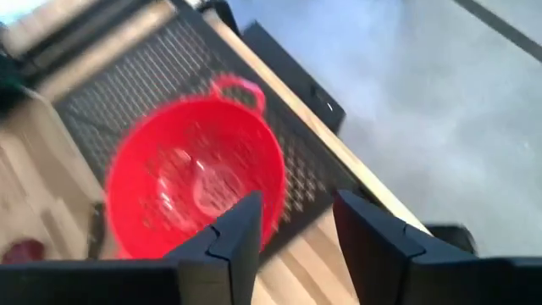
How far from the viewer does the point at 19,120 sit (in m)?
0.494

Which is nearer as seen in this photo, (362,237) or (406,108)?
(362,237)

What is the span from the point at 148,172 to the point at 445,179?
4.300 ft

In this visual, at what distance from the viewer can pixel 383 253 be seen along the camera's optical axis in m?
0.068

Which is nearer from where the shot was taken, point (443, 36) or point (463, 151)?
point (463, 151)

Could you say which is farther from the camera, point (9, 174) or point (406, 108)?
point (406, 108)

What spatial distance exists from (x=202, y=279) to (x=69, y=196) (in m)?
0.525

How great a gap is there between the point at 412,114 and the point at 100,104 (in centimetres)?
128.0

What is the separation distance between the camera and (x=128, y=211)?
0.235m

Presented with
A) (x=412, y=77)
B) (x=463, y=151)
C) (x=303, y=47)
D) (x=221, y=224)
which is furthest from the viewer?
(x=303, y=47)

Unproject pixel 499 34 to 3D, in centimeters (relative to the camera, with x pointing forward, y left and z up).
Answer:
(138.8, -112.9, 60.9)

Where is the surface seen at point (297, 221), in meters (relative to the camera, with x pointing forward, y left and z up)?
(0.402, -0.030, -0.099)

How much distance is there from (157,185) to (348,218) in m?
0.222

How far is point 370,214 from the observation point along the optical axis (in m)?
0.081

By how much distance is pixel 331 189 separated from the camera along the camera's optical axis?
0.410 metres

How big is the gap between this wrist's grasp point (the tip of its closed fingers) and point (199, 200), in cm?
18.9

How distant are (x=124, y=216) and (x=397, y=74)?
1.444 m

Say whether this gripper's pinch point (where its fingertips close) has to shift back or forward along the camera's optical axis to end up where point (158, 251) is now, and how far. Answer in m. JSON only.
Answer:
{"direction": "forward", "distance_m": 0.119}

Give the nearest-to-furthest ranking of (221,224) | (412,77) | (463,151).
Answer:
(221,224), (463,151), (412,77)

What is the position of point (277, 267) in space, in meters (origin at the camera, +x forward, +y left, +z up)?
(0.391, 0.000, -0.162)

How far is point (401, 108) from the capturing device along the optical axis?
1336mm

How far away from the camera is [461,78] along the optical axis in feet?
4.409

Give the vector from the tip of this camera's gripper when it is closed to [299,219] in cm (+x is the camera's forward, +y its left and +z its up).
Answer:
(29.4, -2.2, -7.7)

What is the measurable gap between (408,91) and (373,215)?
1.457 metres

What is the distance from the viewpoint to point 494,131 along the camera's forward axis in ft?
4.127

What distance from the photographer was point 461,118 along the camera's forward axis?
1.292 meters

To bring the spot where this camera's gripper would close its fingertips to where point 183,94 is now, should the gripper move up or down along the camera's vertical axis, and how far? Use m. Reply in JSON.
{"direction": "up", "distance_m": 0.121}
